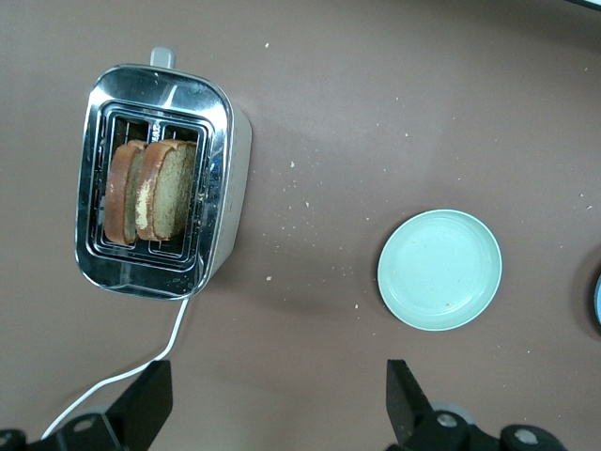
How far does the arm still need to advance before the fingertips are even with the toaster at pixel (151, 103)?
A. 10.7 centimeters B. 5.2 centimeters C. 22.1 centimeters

C

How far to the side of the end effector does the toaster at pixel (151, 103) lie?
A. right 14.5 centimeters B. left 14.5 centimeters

B

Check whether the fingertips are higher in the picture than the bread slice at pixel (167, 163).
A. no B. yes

A

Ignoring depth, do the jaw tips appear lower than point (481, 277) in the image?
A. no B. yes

B

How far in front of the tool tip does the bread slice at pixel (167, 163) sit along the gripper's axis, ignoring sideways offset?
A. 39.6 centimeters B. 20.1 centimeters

B

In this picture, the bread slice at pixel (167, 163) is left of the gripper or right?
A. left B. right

A

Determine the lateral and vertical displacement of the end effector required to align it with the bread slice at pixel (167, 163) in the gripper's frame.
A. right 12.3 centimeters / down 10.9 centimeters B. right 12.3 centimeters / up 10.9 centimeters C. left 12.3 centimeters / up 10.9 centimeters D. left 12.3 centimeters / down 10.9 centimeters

C

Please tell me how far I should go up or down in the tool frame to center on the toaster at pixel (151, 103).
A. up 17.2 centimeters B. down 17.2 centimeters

A

